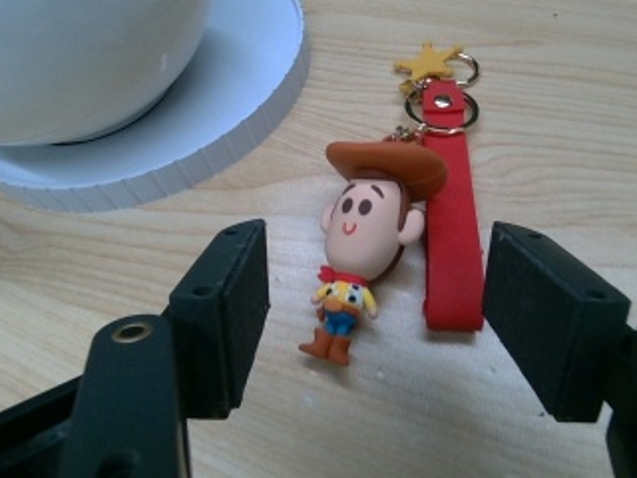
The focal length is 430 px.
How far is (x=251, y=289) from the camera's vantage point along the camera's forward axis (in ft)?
0.288

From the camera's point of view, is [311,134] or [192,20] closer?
[192,20]

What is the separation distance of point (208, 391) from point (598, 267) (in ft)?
0.419

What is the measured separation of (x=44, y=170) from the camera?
17.3 centimetres

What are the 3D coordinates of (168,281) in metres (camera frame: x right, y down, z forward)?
(-0.053, 0.015, 0.156)

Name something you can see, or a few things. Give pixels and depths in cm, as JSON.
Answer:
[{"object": "yellow star charm", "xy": [428, 62], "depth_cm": 19.1}]

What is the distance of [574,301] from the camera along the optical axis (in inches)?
2.68

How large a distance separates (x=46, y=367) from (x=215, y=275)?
10.5 cm

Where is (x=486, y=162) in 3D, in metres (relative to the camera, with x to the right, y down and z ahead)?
(0.065, -0.030, 0.164)

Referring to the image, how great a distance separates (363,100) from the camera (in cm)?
19.0

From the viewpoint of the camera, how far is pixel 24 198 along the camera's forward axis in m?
0.179

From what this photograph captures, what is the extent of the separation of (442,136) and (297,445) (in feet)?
0.396

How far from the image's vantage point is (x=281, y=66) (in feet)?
0.610

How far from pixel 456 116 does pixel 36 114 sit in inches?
5.77

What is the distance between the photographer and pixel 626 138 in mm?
161

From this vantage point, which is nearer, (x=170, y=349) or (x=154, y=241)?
(x=170, y=349)

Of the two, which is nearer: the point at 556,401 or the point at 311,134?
the point at 556,401

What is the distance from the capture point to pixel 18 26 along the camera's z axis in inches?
4.48
